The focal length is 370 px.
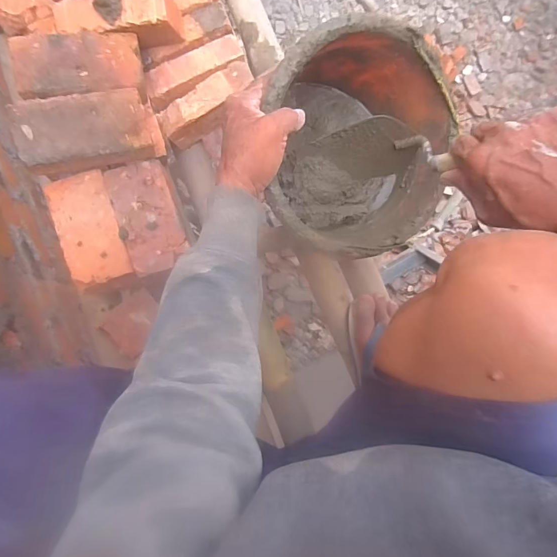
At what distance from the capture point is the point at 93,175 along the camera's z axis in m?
0.506

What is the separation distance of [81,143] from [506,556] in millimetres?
541

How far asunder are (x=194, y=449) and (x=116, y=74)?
0.464 m

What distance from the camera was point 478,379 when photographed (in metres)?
0.213

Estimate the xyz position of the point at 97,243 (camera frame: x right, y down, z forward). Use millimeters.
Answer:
(-240, -48, 500)

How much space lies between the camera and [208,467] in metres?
0.272

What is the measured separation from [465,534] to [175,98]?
23.36 inches

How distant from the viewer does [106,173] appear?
1.656 ft

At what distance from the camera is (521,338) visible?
194 mm

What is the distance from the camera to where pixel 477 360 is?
0.685 feet

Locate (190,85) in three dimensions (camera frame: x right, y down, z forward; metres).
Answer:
(-0.130, -0.287, 0.544)

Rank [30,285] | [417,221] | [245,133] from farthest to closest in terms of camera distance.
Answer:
1. [30,285]
2. [417,221]
3. [245,133]

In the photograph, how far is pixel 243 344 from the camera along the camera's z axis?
31.9 centimetres

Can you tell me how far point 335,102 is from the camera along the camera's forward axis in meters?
0.527

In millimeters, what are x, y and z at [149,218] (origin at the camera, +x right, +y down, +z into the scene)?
(-175, -84, 508)

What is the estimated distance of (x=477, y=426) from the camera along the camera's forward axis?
23.0 centimetres

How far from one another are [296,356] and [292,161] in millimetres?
2068

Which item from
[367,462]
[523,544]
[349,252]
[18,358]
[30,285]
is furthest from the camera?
[30,285]

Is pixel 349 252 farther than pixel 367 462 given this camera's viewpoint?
Yes

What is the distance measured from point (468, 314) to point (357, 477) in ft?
0.436

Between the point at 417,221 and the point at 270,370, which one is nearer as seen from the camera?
the point at 417,221

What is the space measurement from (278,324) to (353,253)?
6.364 feet

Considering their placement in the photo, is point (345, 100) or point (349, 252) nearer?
point (349, 252)
